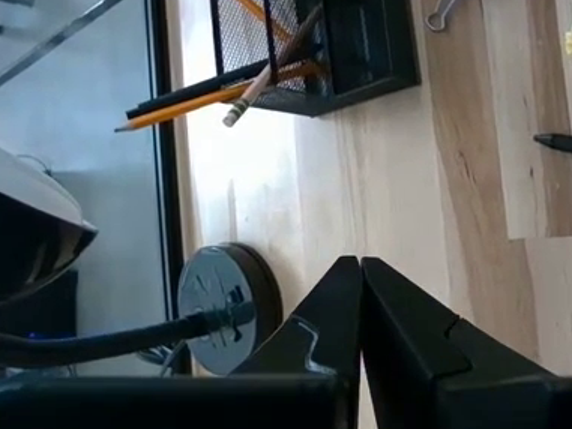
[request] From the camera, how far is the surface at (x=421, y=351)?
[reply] It's 6.4 centimeters away.
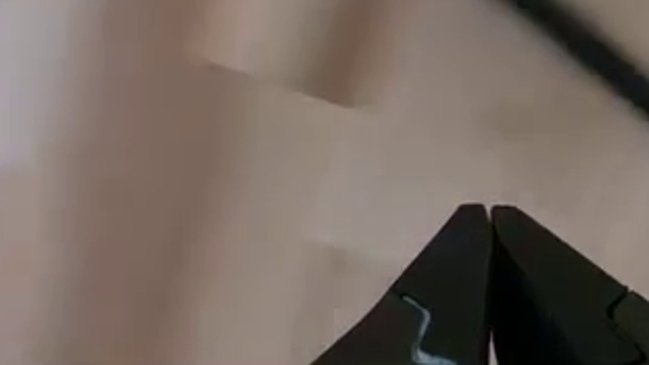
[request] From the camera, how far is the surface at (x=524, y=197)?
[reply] It's 18.1 centimeters away.
